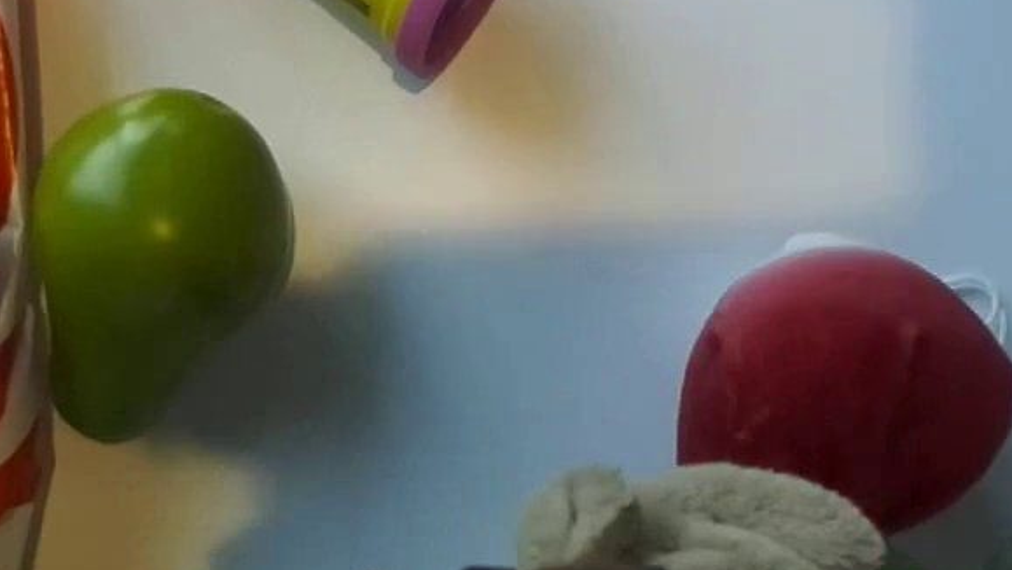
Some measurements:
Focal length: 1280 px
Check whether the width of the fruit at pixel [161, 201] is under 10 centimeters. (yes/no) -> Yes.
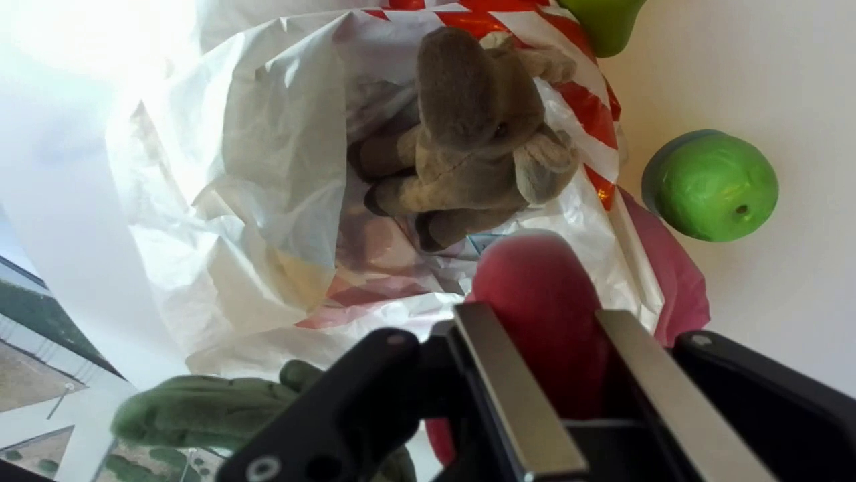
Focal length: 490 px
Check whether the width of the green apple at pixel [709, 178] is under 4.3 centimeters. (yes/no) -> No.
